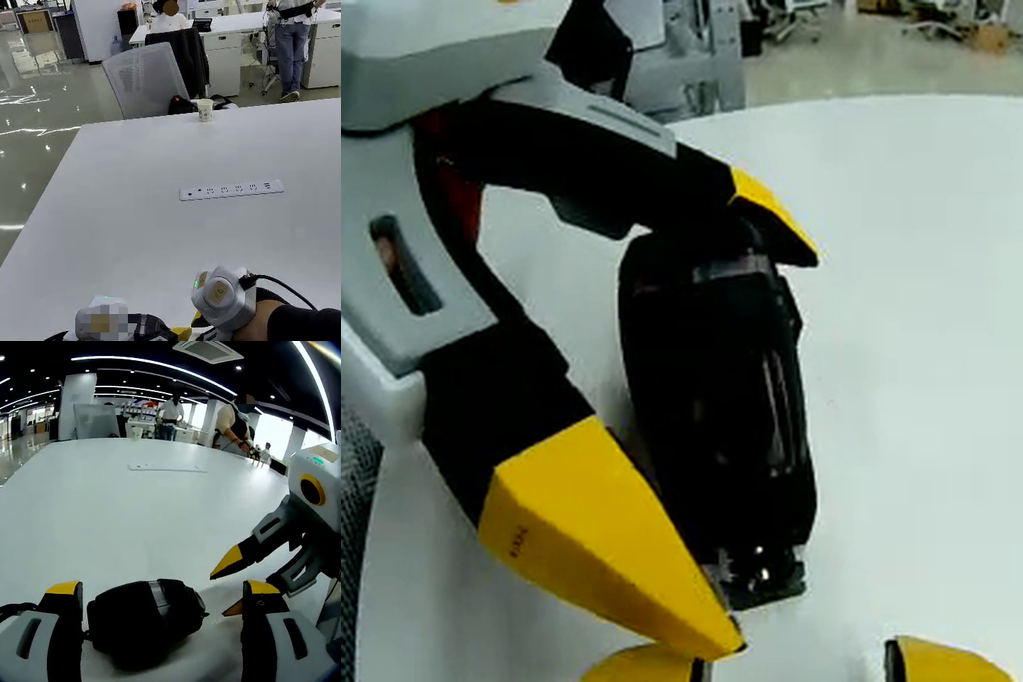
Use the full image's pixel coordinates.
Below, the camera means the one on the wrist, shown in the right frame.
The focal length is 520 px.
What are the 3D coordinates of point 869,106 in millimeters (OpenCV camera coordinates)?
(166, -227, 434)

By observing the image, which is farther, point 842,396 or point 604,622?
point 842,396

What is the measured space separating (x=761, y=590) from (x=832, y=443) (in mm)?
66

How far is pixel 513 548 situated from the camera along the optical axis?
8.0 cm

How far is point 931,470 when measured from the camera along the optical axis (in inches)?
6.62

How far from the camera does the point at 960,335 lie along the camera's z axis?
0.21m

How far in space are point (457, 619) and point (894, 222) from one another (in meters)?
0.30

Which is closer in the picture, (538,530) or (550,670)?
(538,530)

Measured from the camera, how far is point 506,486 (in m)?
0.07

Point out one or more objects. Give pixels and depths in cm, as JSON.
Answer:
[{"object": "tape measure", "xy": [722, 399], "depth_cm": 13.2}]

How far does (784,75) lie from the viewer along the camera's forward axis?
285.5 centimetres

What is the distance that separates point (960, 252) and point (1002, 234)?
1.54 inches

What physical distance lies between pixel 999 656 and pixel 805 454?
9.1cm

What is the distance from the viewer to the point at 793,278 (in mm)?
258

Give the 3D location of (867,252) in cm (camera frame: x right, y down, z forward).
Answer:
(9.9, -5.0, 26.6)

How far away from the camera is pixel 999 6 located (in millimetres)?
3005

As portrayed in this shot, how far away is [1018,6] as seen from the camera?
2940 millimetres

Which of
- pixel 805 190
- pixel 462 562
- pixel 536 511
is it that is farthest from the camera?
pixel 805 190
